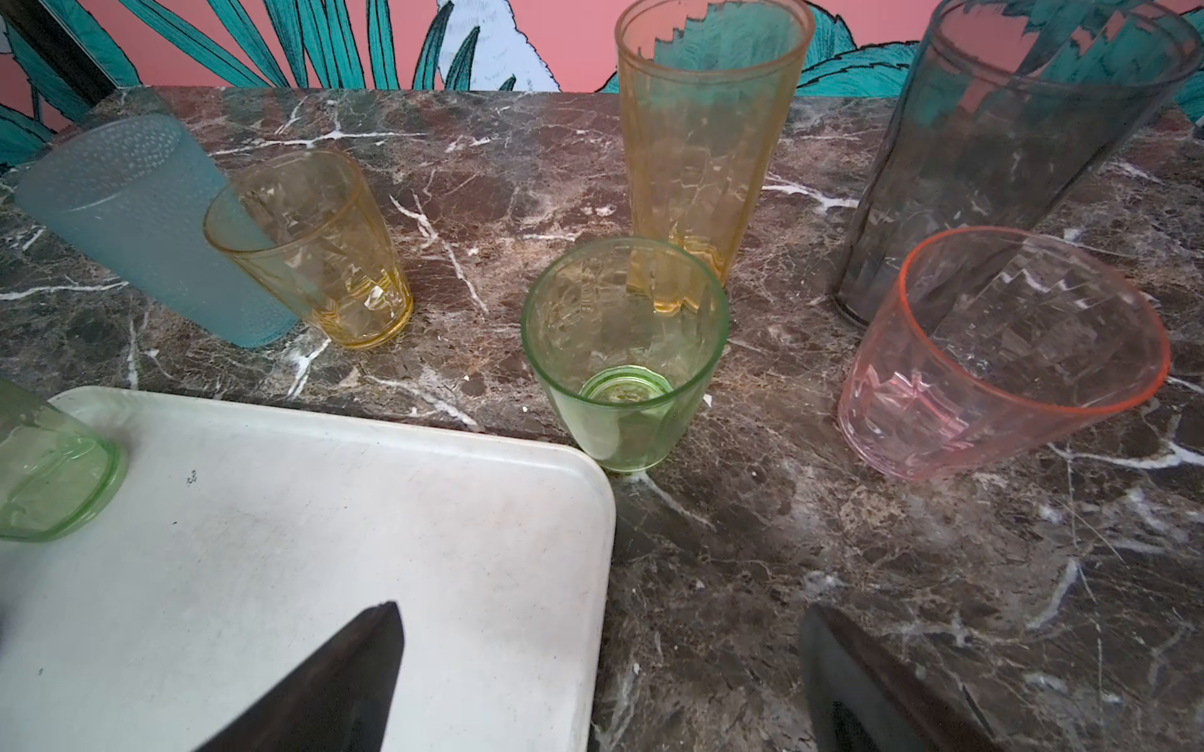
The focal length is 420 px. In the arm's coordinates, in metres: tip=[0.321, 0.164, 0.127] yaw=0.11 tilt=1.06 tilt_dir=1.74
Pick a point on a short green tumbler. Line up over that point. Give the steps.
Short green tumbler: pixel (604, 377)
Spot straight below the gripper: (619, 660)
Offset right in the image ≈ -0.003 m
Offset up in the image ≈ 0.136 m
Image right, in the arm's axes = (cos(yaw), sin(yaw)) = (cos(0.11), sin(0.11)) = (0.994, 0.110)
Image up, in the arm's axes = (-sin(yaw), cos(yaw)) = (-0.110, 0.994)
Move = offset right * image right + offset up * image up = -0.003 * (0.994, 0.110) + 0.136 * (-0.110, 0.994) = (-0.018, 0.135) m
Goal = tip + move = (0.321, 0.164) + (-0.018, 0.135) = (0.303, 0.299) m
Length of the move = sqrt((-0.018)^2 + 0.135^2) = 0.136 m
Lined up to begin with (within 0.02 m)? 0.136 >= 0.02, so no
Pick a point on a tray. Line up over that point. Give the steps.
Tray: pixel (278, 518)
Spot straight below the gripper: (619, 660)
Offset right in the image ≈ -0.186 m
Offset up in the image ≈ 0.066 m
Image right, in the arm's axes = (cos(yaw), sin(yaw)) = (cos(0.11), sin(0.11)) = (0.994, 0.110)
Image up, in the arm's axes = (-sin(yaw), cos(yaw)) = (-0.110, 0.994)
Move = offset right * image right + offset up * image up = -0.186 * (0.994, 0.110) + 0.066 * (-0.110, 0.994) = (-0.192, 0.045) m
Goal = tip + move = (0.321, 0.164) + (-0.192, 0.045) = (0.129, 0.209) m
Length of the move = sqrt((-0.192)^2 + 0.045^2) = 0.197 m
Lined up to begin with (within 0.02 m)? 0.197 >= 0.02, so no
